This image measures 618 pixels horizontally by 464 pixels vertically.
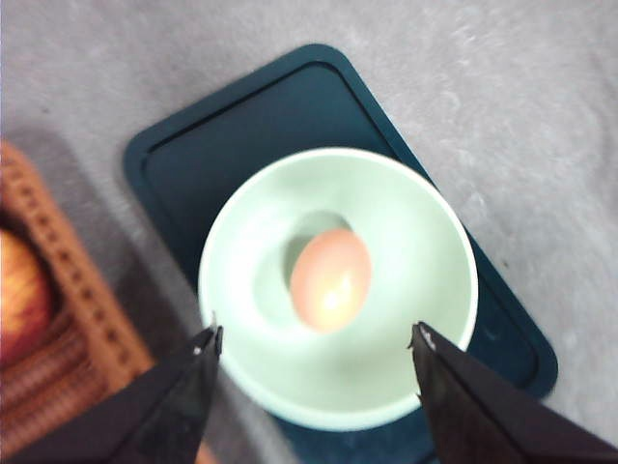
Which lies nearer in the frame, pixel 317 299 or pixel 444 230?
pixel 444 230

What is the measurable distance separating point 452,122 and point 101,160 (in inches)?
9.17

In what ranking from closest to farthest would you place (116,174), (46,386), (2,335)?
(2,335)
(46,386)
(116,174)

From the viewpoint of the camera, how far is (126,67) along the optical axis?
29.4 centimetres

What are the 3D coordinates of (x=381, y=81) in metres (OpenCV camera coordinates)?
(0.042, -0.104, 0.306)

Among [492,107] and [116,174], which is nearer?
[116,174]

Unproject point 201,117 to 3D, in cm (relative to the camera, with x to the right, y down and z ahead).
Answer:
(-7.7, -7.3, 28.3)

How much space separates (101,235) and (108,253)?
0.01 metres

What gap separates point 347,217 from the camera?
0.27 m

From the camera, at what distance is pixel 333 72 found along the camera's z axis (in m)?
0.30

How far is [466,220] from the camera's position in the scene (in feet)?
0.96

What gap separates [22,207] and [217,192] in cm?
10.5

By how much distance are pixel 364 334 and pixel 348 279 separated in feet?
0.11

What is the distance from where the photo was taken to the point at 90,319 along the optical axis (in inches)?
7.74

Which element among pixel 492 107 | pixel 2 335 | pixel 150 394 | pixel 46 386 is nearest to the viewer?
pixel 150 394

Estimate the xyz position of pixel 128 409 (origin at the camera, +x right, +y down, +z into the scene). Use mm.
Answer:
(-36, 34, 83)

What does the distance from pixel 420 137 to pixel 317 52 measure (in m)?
0.09

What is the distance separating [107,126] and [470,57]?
253 millimetres

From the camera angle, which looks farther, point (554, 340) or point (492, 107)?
point (492, 107)

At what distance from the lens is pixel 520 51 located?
0.32 m

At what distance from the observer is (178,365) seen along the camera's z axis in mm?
100

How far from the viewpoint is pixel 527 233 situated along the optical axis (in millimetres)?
293

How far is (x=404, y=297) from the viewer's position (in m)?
0.26
